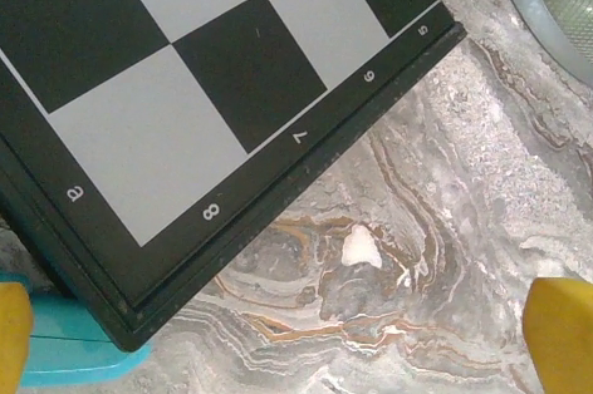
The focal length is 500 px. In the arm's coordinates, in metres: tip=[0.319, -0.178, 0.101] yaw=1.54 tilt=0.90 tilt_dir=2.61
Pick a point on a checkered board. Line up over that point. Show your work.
Checkered board: pixel (165, 4)
Spot straight below the gripper: (191, 301)
Gap right in the picture ≈ -0.014 m
Gap up in the picture ≈ 0.083 m
Picture right, in the arm's axes = (cos(yaw), sin(yaw)) = (cos(1.54), sin(1.54)) = (0.031, 1.000)
Picture up, in the arm's axes = (-sin(yaw), cos(yaw)) = (-1.000, 0.031)
Move = gap right * picture right + gap up * picture up = -0.014 * (0.031, 1.000) + 0.083 * (-1.000, 0.031) = (-0.083, -0.011) m
New position = tip + move = (0.319, -0.178) + (-0.083, -0.011) = (0.236, -0.189) m
Distance to move = sqrt((-0.083)^2 + (-0.011)^2) = 0.084 m
Lined up already (within 0.02 m)? 0.084 >= 0.02, so no
